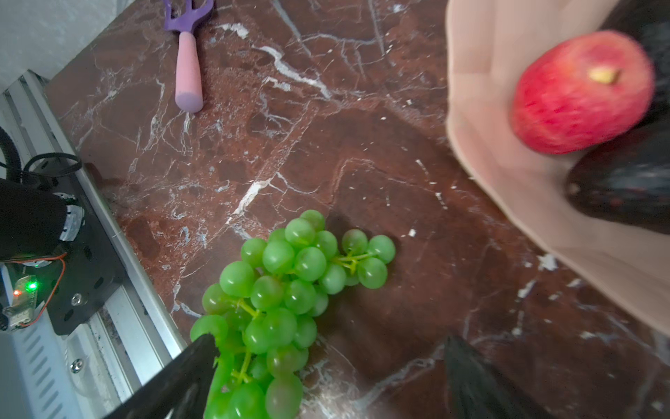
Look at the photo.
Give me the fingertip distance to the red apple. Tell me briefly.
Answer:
Estimated at 0.169 m.
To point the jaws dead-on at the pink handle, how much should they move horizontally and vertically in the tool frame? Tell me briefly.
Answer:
About 0.139 m left and 0.086 m up.
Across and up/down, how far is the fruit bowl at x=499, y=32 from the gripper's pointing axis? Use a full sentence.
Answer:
It's 0.122 m right and 0.117 m up in the gripper's frame.
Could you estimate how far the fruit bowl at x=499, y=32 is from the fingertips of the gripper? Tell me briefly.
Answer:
The gap is 0.216 m.
